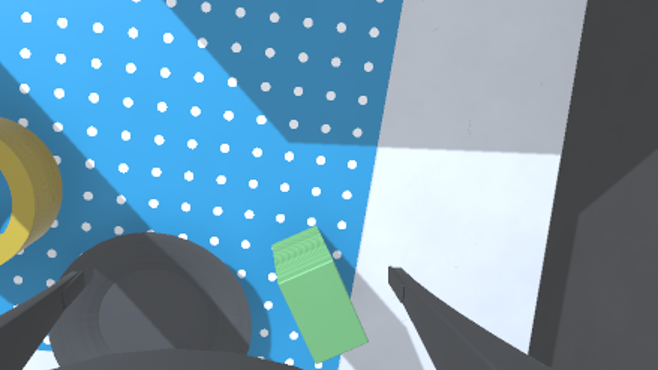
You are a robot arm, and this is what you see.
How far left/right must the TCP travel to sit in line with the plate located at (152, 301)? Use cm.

left by 8.1 cm

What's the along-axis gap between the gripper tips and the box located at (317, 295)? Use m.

0.132 m

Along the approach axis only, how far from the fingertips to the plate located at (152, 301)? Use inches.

8.0 in

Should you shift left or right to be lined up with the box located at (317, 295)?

right

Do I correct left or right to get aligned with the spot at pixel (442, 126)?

right

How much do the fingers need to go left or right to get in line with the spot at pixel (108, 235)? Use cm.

left by 11.2 cm

